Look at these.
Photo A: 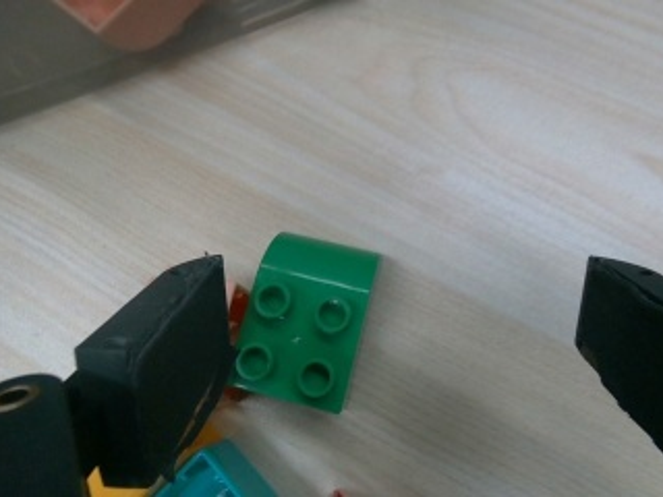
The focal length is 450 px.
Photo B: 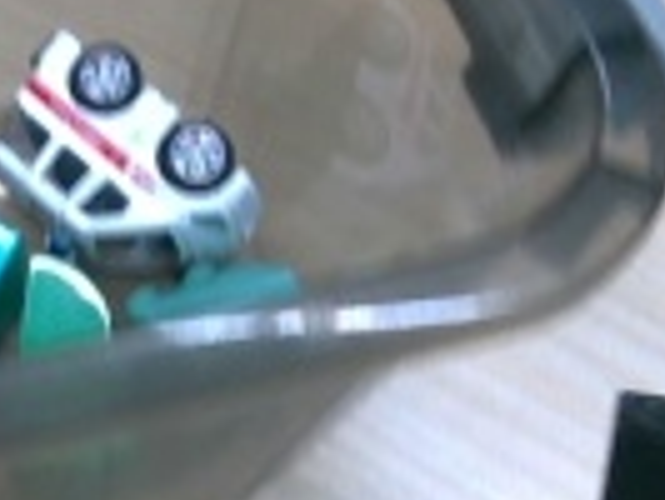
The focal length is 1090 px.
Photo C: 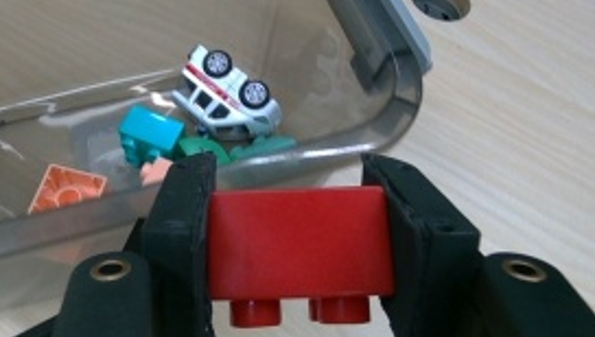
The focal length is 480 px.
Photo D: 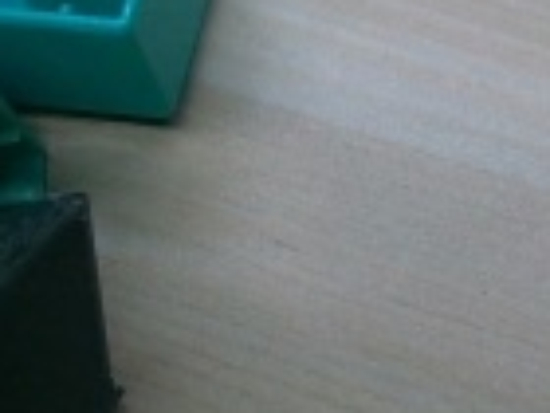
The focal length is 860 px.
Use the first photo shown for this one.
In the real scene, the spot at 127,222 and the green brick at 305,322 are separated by 7.7 cm, point to point.
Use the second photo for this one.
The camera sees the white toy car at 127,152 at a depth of 24.4 cm.
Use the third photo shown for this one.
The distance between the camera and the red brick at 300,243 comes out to 8.6 cm.
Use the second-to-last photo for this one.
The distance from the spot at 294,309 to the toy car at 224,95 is 12.4 cm.
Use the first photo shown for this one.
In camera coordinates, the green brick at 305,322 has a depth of 12.0 cm.
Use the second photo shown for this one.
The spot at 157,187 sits 24.4 cm from the camera.
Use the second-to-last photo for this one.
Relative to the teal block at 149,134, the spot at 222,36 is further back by 5.8 cm.
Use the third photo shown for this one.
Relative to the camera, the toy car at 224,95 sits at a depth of 26.3 cm.
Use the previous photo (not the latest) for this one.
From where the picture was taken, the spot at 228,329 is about 24.9 cm away.
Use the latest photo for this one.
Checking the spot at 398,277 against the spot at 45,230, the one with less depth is the spot at 45,230.
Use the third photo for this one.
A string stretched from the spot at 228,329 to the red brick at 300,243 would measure 18.1 cm.
